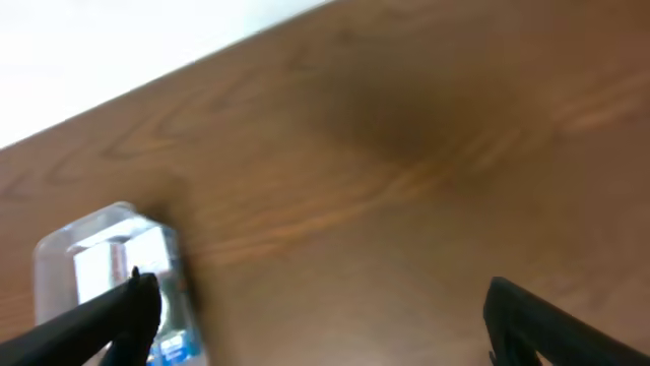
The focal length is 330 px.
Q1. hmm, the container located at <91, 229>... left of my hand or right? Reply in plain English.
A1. Left!

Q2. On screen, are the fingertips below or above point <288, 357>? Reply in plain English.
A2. The fingertips appear above point <288, 357> in the image.

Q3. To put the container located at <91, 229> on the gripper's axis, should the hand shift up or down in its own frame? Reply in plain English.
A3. It's down in the gripper's frame.

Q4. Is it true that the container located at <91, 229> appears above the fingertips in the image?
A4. Yes.

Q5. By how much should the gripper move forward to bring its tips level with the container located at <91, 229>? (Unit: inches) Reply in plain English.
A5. 10.4 inches or so.

